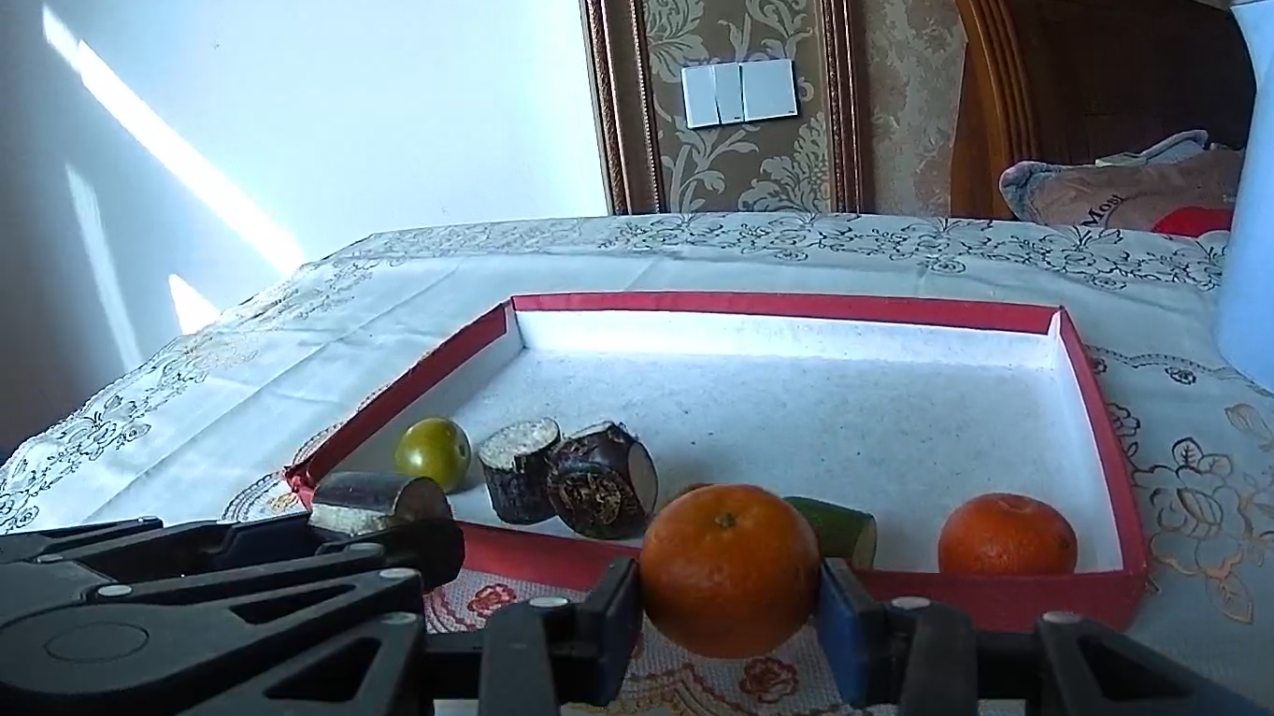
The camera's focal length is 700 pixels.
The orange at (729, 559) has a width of 36 millimeters.
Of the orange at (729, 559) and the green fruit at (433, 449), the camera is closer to the orange.
